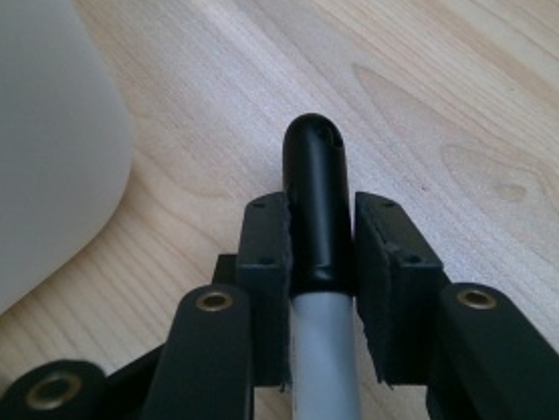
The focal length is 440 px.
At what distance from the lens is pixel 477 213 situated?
5.00 inches

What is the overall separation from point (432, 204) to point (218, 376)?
0.304 ft

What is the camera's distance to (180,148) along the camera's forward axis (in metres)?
0.132

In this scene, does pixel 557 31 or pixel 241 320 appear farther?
pixel 557 31

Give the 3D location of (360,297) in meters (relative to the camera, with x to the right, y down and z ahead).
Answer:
(0.017, 0.018, 0.091)

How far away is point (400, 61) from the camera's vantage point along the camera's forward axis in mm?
142

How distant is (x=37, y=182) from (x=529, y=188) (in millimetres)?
129

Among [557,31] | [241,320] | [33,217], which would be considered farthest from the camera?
[557,31]

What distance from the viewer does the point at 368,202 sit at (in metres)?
0.093

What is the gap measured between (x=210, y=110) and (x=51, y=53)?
0.070 m

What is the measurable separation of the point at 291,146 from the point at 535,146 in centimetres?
8.2

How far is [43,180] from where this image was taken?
81 mm

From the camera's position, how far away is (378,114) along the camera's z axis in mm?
136

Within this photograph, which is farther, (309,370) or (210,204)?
(210,204)

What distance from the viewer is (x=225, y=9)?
0.148 meters

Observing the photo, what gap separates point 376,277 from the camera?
0.261ft

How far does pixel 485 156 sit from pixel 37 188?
12.0 centimetres

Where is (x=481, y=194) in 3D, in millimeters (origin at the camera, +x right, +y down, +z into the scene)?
(60, -5, 129)

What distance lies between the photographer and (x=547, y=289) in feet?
0.395

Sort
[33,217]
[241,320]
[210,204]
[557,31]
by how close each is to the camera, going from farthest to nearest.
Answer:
[557,31], [210,204], [33,217], [241,320]

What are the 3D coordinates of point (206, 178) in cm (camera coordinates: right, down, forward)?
(-2.1, -0.9, 12.9)

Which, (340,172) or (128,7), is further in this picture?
(128,7)
